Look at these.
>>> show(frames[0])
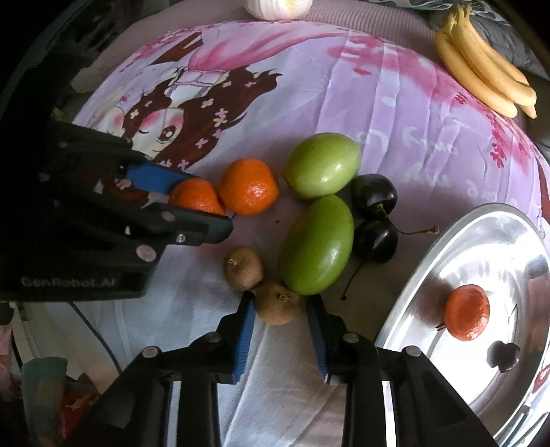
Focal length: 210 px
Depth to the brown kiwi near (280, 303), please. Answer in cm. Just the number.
11
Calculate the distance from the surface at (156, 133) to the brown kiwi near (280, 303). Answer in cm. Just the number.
20
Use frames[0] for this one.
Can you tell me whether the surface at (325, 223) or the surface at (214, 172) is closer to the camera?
surface at (325, 223)
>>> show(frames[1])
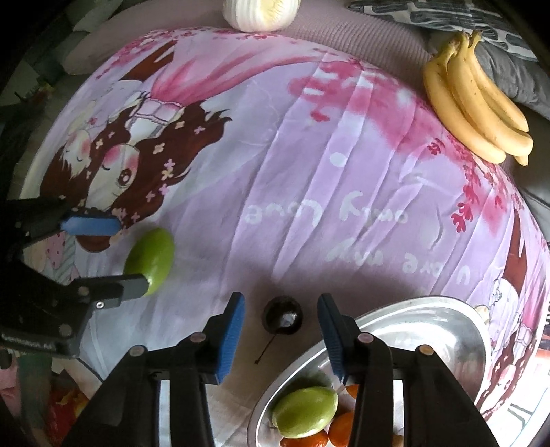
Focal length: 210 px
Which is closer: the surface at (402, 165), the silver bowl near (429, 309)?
silver bowl near (429, 309)
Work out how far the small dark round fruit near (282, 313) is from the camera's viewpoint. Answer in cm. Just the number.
13
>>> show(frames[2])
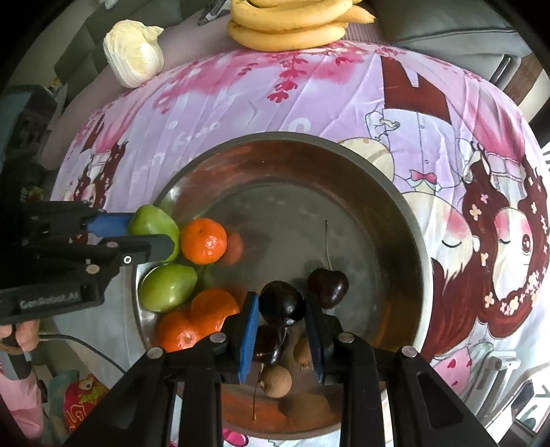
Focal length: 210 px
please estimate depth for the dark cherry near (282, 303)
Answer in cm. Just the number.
11
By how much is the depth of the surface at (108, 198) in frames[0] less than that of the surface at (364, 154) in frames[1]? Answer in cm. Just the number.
10
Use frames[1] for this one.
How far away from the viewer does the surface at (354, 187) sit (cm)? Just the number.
16
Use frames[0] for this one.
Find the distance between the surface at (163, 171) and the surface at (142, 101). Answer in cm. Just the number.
18
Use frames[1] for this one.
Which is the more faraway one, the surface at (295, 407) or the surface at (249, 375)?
surface at (249, 375)
